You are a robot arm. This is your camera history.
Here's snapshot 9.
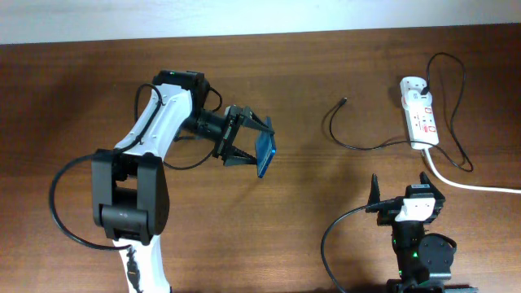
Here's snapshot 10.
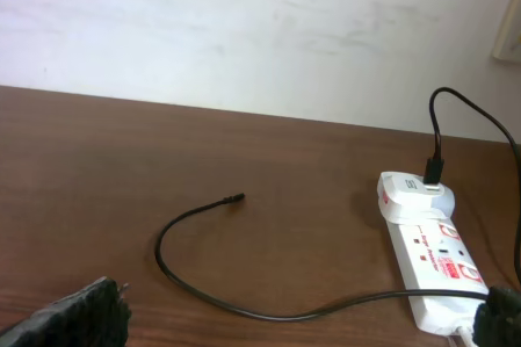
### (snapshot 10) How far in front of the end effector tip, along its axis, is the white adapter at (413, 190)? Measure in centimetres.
25.0 centimetres

